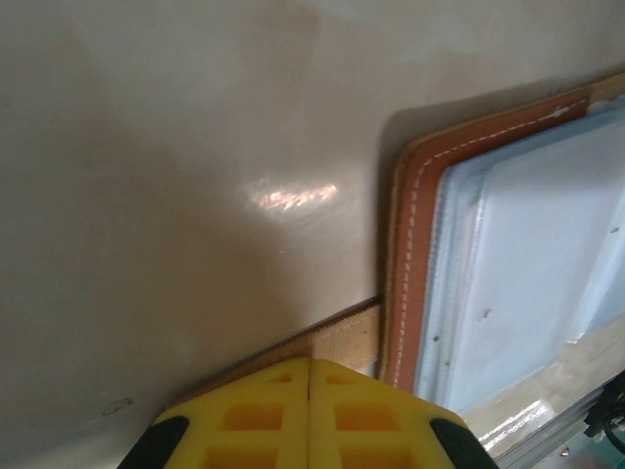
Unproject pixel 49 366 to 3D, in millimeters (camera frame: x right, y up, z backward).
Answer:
(-42, -21, -62)

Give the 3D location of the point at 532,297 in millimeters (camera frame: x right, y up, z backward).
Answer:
(67, -18, -112)

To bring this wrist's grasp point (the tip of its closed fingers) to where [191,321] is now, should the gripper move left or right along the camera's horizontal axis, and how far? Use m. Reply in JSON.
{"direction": "left", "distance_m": 0.022}

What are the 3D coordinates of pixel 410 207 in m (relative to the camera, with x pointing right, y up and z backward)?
(0.021, 0.006, -0.077)

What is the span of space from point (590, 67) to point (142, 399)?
126mm

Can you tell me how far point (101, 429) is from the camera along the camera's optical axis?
74mm

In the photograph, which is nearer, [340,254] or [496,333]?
[340,254]

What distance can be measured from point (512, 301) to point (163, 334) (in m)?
0.092

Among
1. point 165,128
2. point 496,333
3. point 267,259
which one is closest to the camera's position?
point 165,128

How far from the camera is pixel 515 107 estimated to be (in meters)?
0.083

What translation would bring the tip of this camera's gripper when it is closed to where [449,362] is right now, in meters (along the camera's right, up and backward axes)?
(0.040, -0.001, -0.015)

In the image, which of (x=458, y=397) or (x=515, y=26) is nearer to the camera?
(x=515, y=26)

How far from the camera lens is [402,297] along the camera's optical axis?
3.56 inches

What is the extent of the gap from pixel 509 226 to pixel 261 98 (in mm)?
66

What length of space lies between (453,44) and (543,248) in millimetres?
62

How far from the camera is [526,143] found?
0.082 meters

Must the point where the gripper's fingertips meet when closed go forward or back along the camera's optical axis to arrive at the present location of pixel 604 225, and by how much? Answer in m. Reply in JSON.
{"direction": "forward", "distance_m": 0.019}

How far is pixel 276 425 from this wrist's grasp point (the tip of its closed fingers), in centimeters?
2.2

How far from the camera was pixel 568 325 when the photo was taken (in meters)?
0.137

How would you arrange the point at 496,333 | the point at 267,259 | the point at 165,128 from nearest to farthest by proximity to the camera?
the point at 165,128, the point at 267,259, the point at 496,333

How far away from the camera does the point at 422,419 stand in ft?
0.209

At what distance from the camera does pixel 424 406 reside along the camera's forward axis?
0.223 feet

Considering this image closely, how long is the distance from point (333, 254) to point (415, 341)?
3.8 centimetres

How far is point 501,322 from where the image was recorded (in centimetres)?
11.1

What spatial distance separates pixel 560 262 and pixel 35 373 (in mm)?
128

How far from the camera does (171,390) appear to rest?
3.07 inches

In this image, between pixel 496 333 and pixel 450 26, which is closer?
pixel 450 26
